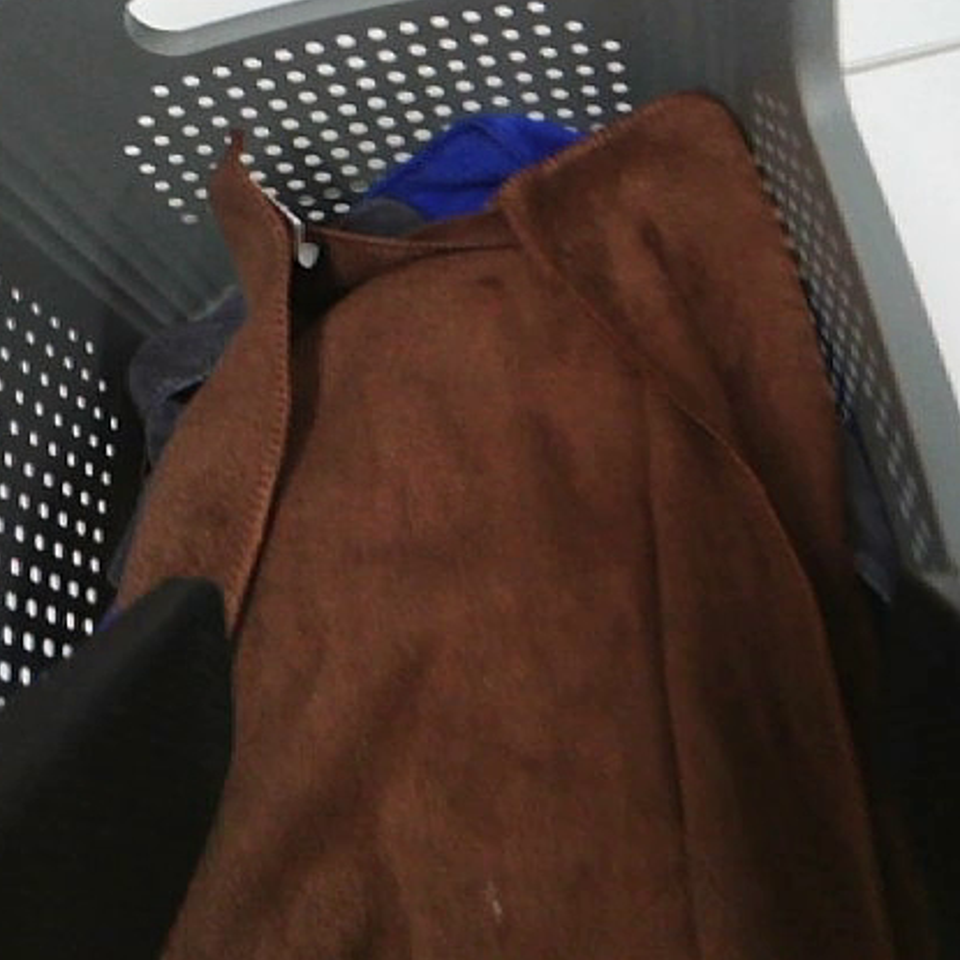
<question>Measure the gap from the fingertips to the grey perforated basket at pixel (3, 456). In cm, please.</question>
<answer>28</answer>
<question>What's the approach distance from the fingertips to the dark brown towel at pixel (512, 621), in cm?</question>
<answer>13</answer>
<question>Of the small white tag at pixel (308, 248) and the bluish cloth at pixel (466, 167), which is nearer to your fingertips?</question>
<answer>small white tag</answer>
